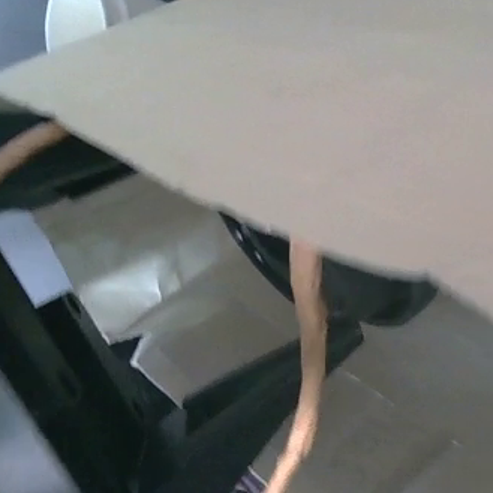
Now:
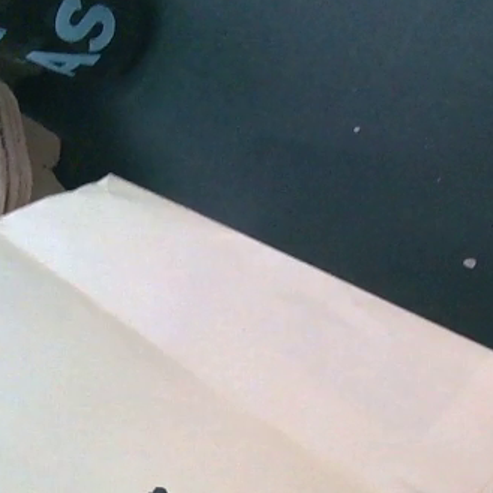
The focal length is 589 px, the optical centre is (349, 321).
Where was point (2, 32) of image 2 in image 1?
out of view
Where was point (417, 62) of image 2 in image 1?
out of view
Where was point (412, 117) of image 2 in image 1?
out of view
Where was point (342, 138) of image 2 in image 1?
out of view
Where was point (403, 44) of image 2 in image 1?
out of view
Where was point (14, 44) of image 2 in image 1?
out of view
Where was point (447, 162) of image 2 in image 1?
out of view
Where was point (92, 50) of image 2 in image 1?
out of view
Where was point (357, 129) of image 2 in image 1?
out of view
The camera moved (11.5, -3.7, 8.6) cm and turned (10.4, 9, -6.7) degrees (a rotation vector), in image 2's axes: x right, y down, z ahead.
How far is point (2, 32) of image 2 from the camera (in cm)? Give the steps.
Same point in image 1: out of view, so can't triangulate
Depth by eye: about 27.3 cm
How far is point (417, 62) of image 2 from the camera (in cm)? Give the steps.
Same point in image 1: out of view, so can't triangulate
Depth by eye: about 23.9 cm
